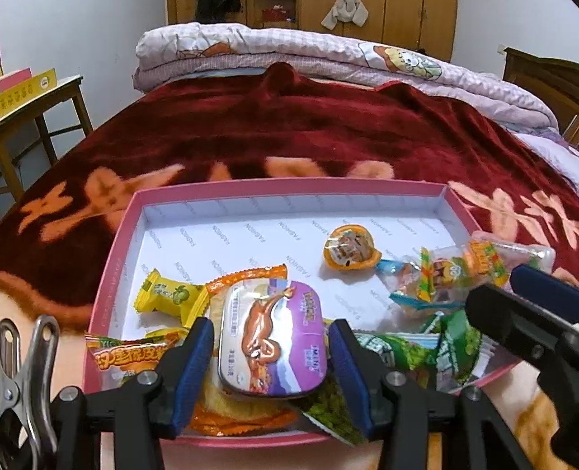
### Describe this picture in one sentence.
A black gripper holds a round, purple-topped container over a pink-rimmed white tray of wrapped snacks, on a bed with a dark red and tan blanket.

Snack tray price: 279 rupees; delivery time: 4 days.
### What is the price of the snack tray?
279 rupees

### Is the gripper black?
Yes, it is.

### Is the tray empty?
No, it isn't.

### Verify: the yellow candy at column 166, row 293 has smaller depth from the camera than point column 322, row 157. Reply YES or NO.
YES

